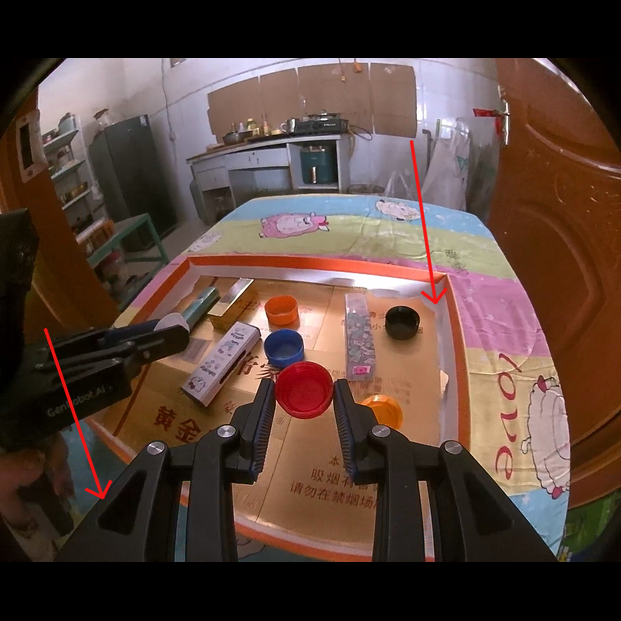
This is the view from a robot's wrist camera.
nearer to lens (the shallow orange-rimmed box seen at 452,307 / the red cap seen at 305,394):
The red cap
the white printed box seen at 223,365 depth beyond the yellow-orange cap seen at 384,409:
32 millimeters
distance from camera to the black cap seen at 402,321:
188 millimeters
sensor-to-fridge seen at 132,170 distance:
1537 millimeters
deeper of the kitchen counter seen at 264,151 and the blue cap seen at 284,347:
The kitchen counter
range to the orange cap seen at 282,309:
220 millimeters
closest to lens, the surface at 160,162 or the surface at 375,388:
The surface at 375,388
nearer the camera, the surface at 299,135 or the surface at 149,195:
The surface at 299,135
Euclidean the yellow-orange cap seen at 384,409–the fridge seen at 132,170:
2758 millimeters
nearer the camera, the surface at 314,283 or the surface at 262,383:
The surface at 262,383
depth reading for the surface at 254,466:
68 millimeters
